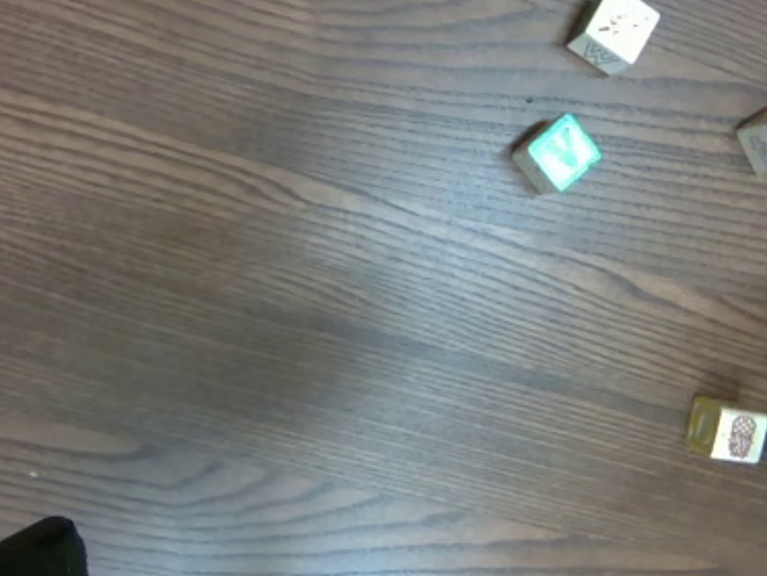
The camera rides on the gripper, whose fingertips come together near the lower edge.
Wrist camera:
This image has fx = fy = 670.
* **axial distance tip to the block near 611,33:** 0.296 m
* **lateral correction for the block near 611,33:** right
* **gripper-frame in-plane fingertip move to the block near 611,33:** right 0.095 m, up 0.054 m
